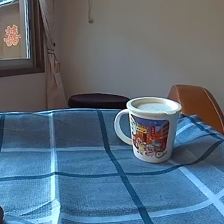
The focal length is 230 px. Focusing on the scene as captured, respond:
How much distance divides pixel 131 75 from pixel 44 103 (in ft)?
3.322

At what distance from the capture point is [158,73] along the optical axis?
241.1cm

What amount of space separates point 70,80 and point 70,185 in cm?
244.8

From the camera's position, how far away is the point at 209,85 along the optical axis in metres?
2.281

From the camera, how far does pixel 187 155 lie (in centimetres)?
38.9

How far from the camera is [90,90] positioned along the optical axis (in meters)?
2.622

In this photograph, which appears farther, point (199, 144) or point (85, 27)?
point (85, 27)

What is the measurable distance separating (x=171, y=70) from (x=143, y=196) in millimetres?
2247

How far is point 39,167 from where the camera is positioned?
13.21 inches

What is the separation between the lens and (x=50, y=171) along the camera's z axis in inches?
12.62

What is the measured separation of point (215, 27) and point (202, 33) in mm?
176

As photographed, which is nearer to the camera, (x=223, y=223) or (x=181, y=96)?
(x=223, y=223)

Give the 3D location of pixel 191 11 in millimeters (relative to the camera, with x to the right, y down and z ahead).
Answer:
(918, -1112, 2177)

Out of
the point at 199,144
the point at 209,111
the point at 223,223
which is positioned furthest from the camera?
the point at 209,111

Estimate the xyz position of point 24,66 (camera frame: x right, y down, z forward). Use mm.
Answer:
(-844, -488, 2131)

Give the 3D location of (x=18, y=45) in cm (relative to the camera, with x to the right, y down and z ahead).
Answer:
(-93.9, -75.2, 221.6)

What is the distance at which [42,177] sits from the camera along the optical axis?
0.300m

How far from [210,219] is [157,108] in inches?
8.59

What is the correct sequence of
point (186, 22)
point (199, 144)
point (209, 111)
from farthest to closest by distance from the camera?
1. point (186, 22)
2. point (209, 111)
3. point (199, 144)

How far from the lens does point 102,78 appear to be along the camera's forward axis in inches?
101.14

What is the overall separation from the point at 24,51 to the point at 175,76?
5.312 feet

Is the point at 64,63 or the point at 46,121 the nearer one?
the point at 46,121

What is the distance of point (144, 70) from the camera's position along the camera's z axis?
8.018 feet
